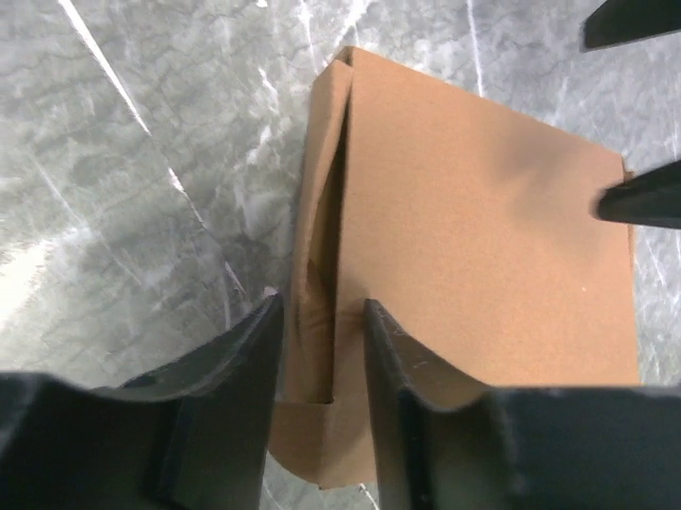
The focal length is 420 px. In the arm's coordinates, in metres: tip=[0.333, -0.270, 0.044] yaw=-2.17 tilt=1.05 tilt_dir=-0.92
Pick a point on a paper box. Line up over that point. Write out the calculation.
Paper box: pixel (445, 202)
Spot straight below the gripper: (322, 307)
Error right in the picture: about 0.050 m
Error up in the picture: about 0.042 m
Picture right, in the arm's axes = (cos(yaw), sin(yaw)) = (cos(-2.17), sin(-2.17)) = (-0.564, -0.826)
Picture up, in the arm's axes = (-sin(yaw), cos(yaw)) = (0.826, -0.564)
Move = error right * picture right + error up * picture up = 0.050 * (-0.564, -0.826) + 0.042 * (0.826, -0.564) = (0.006, -0.065) m
New position = tip + move = (0.333, -0.270) + (0.006, -0.065) = (0.339, -0.335) m
Length of the move = sqrt(0.006^2 + (-0.065)^2) = 0.065 m
Lined up before the move (within 0.02 m)? 0.065 >= 0.02, so no
